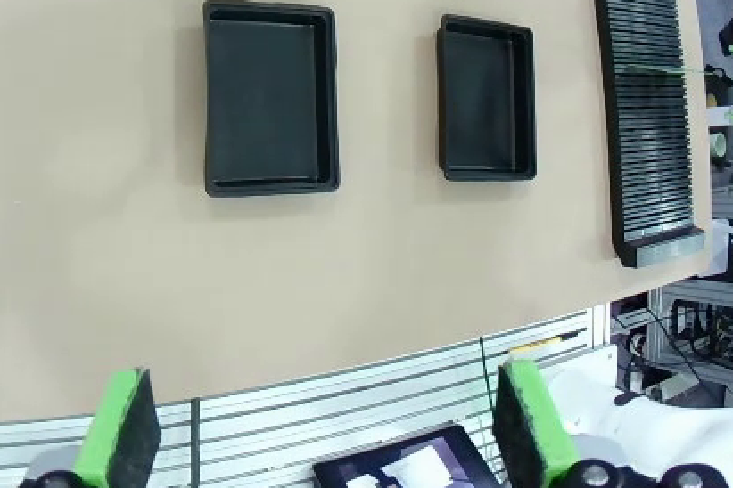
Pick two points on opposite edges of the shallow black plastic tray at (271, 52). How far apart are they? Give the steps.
True span ≈ 12.9 cm
Edge pixels: (208, 98), (335, 97)
Span in pixels = √((335 - 208)² + (98 - 97)²) = 127 px
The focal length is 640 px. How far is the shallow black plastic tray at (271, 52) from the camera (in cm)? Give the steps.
Distance = focal length × true span / span in pixels = 640 × 12.9 / 127 = 65.0 cm
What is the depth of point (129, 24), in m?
0.593
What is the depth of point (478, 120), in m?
0.760
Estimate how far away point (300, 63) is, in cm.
66.4
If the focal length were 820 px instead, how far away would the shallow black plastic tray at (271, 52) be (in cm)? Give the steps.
Distance = focal length × true span / span in pixels = 820 × 12.9 / 127 = 83.3 cm
